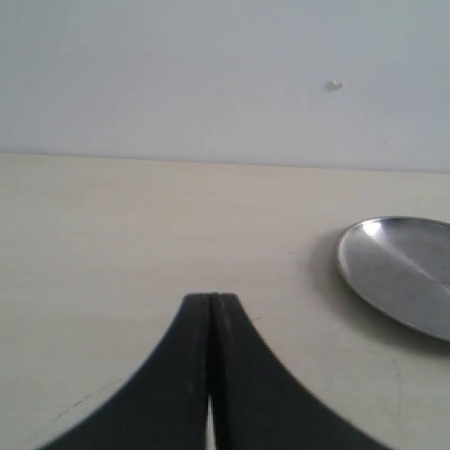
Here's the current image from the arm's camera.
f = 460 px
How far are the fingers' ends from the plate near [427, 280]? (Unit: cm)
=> roughly 40.7 centimeters
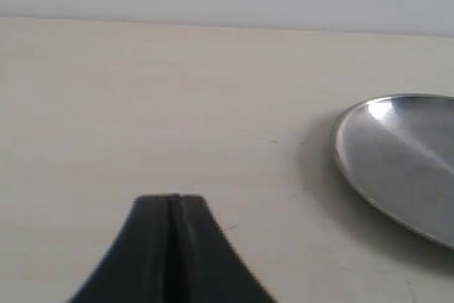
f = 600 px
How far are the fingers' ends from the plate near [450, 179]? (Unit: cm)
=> roughly 40.4 centimeters
